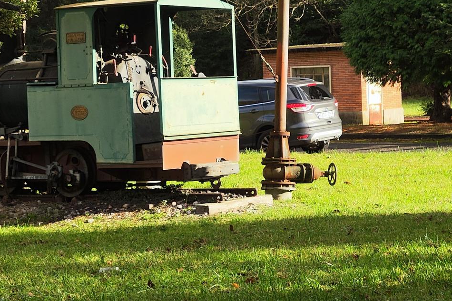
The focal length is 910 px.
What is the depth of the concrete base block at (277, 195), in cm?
1251.6
